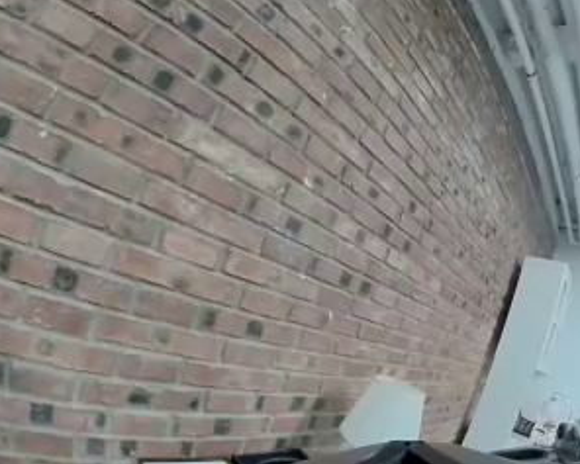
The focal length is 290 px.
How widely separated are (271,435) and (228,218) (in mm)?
542

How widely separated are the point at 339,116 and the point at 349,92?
0.074 metres

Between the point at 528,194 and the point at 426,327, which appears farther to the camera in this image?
the point at 528,194

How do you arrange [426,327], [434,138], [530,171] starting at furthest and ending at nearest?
[530,171]
[426,327]
[434,138]

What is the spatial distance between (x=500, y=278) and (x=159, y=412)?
1.666m

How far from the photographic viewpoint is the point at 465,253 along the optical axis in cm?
109.4

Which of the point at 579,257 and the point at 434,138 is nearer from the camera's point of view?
the point at 434,138

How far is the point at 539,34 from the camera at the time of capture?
85.0 cm

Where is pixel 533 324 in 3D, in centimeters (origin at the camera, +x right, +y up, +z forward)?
(132.4, -48.2, 118.4)

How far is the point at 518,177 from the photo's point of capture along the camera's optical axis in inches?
53.71

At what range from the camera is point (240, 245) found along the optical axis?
2.051ft

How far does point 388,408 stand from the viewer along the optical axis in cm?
61.4

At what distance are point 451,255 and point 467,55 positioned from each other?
0.836m

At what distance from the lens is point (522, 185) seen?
1.408 meters

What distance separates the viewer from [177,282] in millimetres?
566

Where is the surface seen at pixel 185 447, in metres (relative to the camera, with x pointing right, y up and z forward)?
(-0.262, -0.442, 0.561)

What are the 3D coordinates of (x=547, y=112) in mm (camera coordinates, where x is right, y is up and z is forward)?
(1269, 725, 1142)

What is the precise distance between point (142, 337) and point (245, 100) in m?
0.481

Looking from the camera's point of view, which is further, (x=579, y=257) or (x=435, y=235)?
(x=579, y=257)

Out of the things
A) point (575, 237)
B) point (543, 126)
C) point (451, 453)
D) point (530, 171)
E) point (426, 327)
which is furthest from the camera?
point (575, 237)

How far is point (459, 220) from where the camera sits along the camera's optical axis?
1048mm

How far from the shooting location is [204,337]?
1.943 feet

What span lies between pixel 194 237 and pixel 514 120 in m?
1.650
